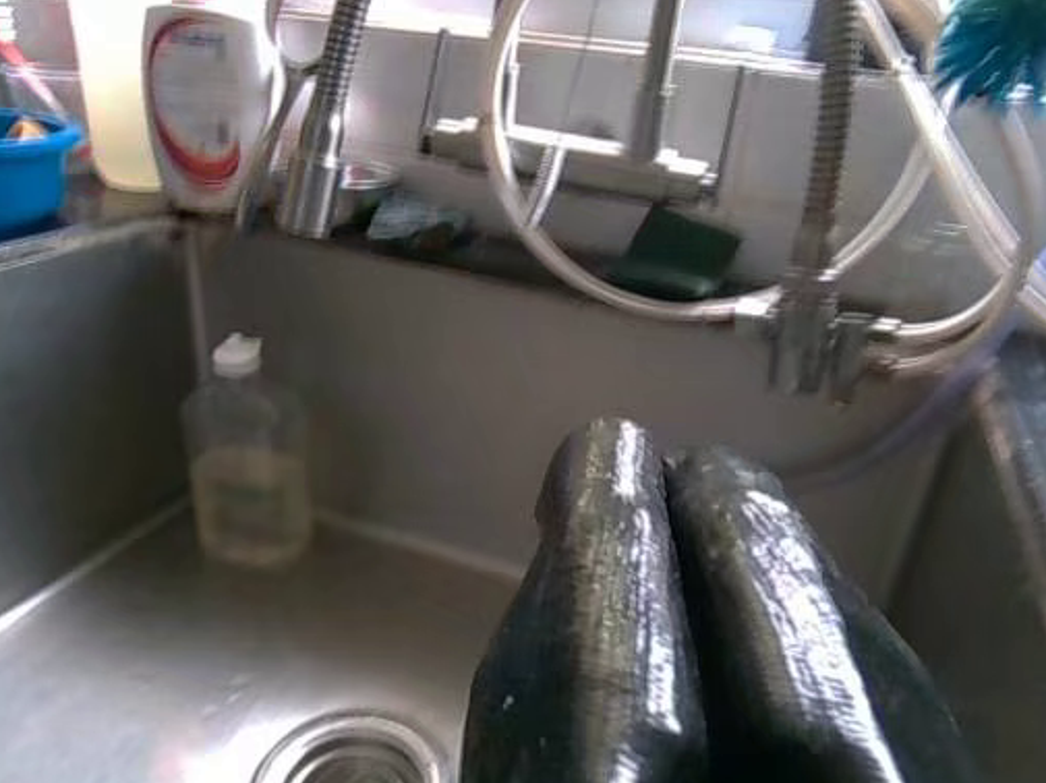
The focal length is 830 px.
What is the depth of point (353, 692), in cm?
51.7
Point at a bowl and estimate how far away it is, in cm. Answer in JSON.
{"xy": [9, 179], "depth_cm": 48.1}
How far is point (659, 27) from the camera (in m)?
0.455
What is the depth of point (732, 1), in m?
0.532
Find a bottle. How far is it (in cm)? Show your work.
Pixel: (243, 423)
Endpoints: (192, 458), (305, 445)
Size in pixels = √((305 - 192)² + (458 - 445)²) = 114 px
Actual size ≈ 7.9 cm
Distance = focal length × actual size / size in pixels = 830 × 7.9 / 114 = 57.5 cm
